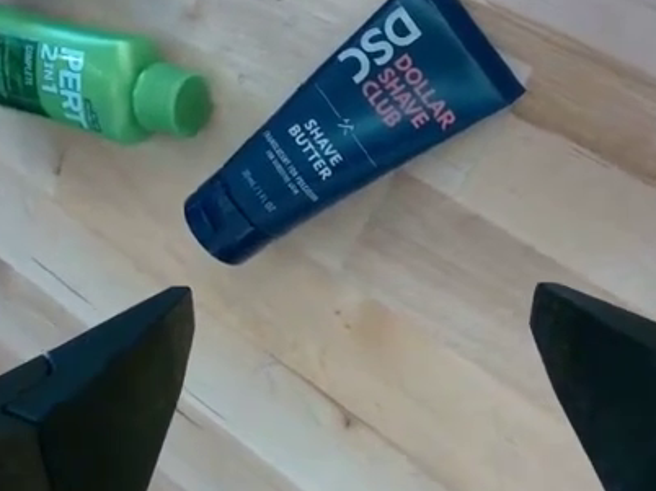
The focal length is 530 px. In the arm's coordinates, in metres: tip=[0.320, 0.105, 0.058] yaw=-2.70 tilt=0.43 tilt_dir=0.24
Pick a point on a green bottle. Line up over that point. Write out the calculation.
Green bottle: at (79, 74)
Going straight down, the gripper lands at: (446, 233)
Offset right in the image ≈ -0.114 m
Offset up in the image ≈ 0.048 m
Image right, in the arm's axes = (cos(yaw), sin(yaw)) = (cos(-2.70), sin(-2.70)) = (-0.904, -0.427)
Image up, in the arm's axes = (-sin(yaw), cos(yaw)) = (0.427, -0.904)
Move = offset right · image right + offset up · image up = -0.114 · (-0.904, -0.427) + 0.048 · (0.427, -0.904) = (0.124, 0.005) m
New position = tip + move = (0.320, 0.105) + (0.124, 0.005) = (0.444, 0.110) m
Length of the move = √(0.124² + 0.005²) = 0.124 m
Already lined up (within 0.02 m)? 0.124 ≥ 0.02, so no
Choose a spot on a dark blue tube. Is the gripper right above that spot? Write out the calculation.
Dark blue tube: at (416, 79)
Going straight down, the gripper lands at: (446, 233)
Offset right in the image ≈ -0.010 m
Offset up in the image ≈ 0.048 m
Image right, in the arm's axes = (cos(yaw), sin(yaw)) = (cos(-2.70), sin(-2.70)) = (-0.904, -0.427)
Image up, in the arm's axes = (-sin(yaw), cos(yaw)) = (0.427, -0.904)
Move = offset right · image right + offset up · image up = -0.010 · (-0.904, -0.427) + 0.048 · (0.427, -0.904) = (0.030, -0.039) m
New position = tip + move = (0.320, 0.105) + (0.030, -0.039) = (0.350, 0.066) m
Length of the move = √(0.030² + (-0.039)²) = 0.049 m
Lined up (within 0.02 m)? 0.049 ≥ 0.02, so no
